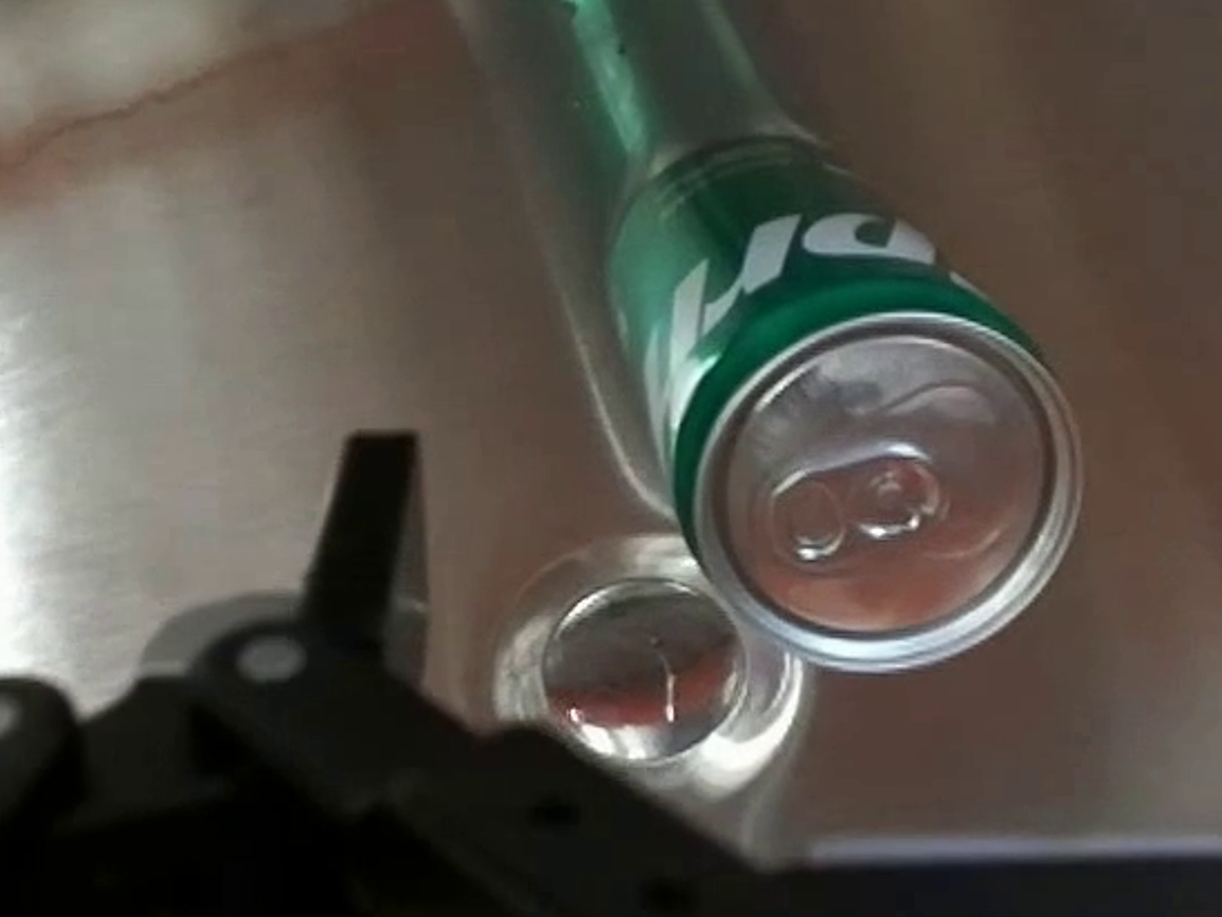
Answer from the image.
Prompt: What would you say the width of the can at pixel (x=861, y=425) is?
Response: 5.0 cm

Prompt: What depth would a depth sensor at the camera report for the can at pixel (x=861, y=425)?
Response: 22.1 cm

